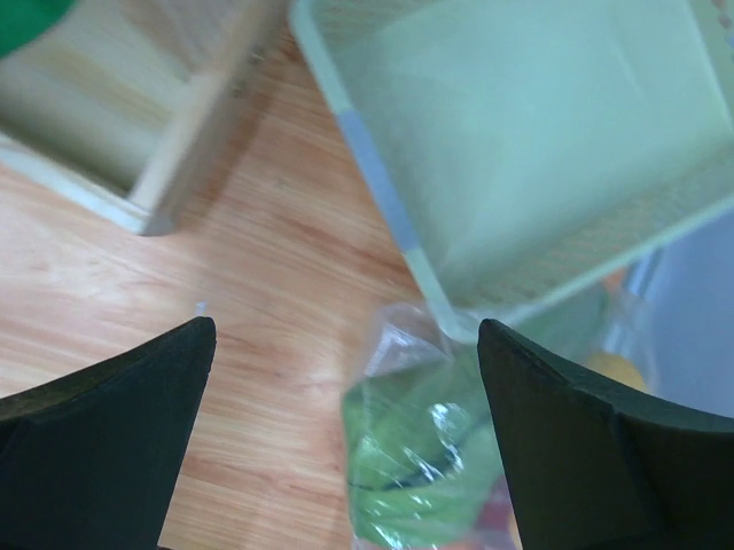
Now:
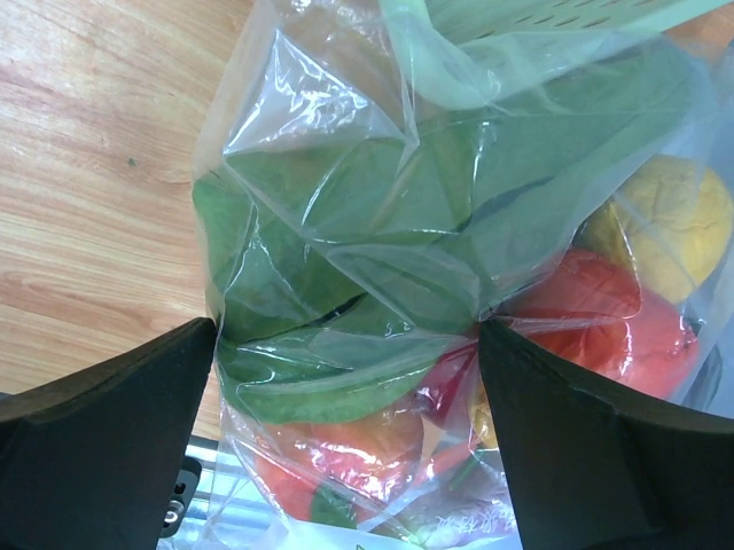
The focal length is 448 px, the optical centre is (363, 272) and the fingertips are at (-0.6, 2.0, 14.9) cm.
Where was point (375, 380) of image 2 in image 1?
[446, 507]
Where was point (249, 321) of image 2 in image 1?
[368, 476]
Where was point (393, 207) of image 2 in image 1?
[443, 393]
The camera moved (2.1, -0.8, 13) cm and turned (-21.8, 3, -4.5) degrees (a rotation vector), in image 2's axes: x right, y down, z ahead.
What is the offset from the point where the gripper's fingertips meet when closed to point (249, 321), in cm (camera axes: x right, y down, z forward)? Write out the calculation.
In image 1: (368, 476)
Lens distortion: small
Corrected for the turn = (368, 476) rotated by (21.8, -3, 4.5) degrees = (337, 292)
Parallax in x = 337 - 249 = 88 px
Pixels from centre = 337 - 363 = -26 px
Depth = (focal length * move right - pixels from centre * move ahead) / parallax = (448 * 2.1 - (-26) * 13) / 88 = (940.8 - (-338)) / 88 = 1278.8 / 88 = 14.5 cm
Right of the camera = (x - centre x) * depth / focal length = (249 - 363) * 14.5 / 448 = -3.7 cm
Down from the camera = (y - centre y) * depth / focal length = (321 - 272) * 14.5 / 448 = 1.6 cm
Offset = (right, down, depth) - fingertips = (-3.7, 1.6, 14.5) - (-0.6, 2.0, 14.9) = (-3.1, -0.4, -0.4) cm
Between the fingers? maybe
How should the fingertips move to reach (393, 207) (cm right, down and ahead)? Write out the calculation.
In image 1: (443, 393)
Lens distortion: small
Corrected for the turn = (443, 393) rotated by (21.8, -3, 4.5) degrees = (414, 224)
Parallax in x = 414 - 393 = 21 px
Pixels from centre = 414 - 363 = 51 px
Depth = (focal length * move right - pixels from centre * move ahead) / parallax = (448 * 2.1 - 51 * 13) / 21 = (940.8 - 663) / 21 = 277.8 / 21 = 13.2 cm
Right of the camera = (x - centre x) * depth / focal length = (393 - 363) * 13.2 / 448 = 0.9 cm
Down from the camera = (y - centre y) * depth / focal length = (207 - 272) * 13.2 / 448 = -1.9 cm
Offset = (right, down, depth) - fingertips = (0.9, -1.9, 13.2) - (-0.6, 2.0, 14.9) = (1.5, -3.9, -1.7) cm
Between the fingers? no
